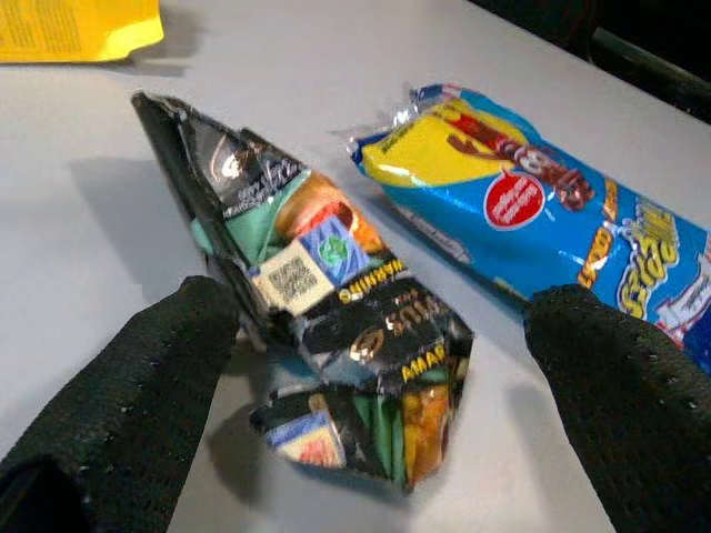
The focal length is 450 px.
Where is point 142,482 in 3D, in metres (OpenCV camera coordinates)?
(-0.030, 0.031, 0.062)

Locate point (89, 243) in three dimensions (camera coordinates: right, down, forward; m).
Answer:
(-0.076, -0.005, 0.126)

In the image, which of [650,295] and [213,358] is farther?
[650,295]

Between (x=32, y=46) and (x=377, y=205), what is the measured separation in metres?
0.147

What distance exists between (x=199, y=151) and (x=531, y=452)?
0.437 ft

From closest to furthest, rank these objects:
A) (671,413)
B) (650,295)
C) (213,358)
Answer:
1. (671,413)
2. (213,358)
3. (650,295)

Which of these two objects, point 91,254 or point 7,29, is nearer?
point 91,254

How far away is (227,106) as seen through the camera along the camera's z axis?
0.199 metres

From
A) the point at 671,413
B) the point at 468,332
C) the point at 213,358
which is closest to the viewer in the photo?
the point at 671,413

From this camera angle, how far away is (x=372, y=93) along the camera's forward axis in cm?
26.0

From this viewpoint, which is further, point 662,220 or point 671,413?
point 662,220

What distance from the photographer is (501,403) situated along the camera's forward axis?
0.461 ft

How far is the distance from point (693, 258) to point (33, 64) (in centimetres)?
26.0

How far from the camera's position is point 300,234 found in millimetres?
125

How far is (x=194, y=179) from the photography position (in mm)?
127

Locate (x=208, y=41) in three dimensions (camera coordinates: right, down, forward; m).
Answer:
(-0.077, -0.115, 0.233)

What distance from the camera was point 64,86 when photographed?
16.9 cm

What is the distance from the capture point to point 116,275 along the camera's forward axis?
0.400 feet

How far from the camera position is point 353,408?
0.330 ft

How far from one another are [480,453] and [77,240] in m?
0.129

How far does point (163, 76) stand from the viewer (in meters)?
0.197

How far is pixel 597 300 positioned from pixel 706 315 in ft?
0.344

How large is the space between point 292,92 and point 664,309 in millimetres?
188
